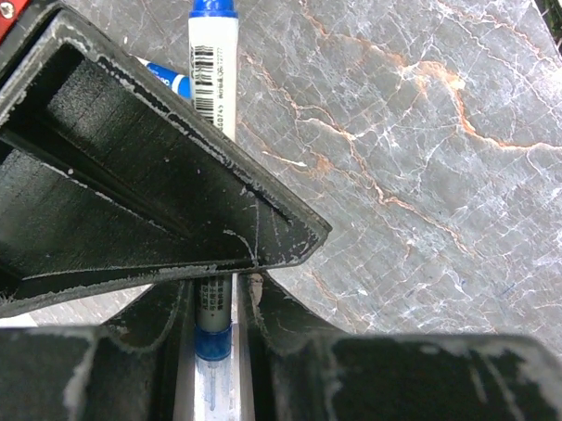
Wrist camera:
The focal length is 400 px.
For the fingertips to be even with the blue cap seen at column 213, row 3, the arm must advance 13mm.
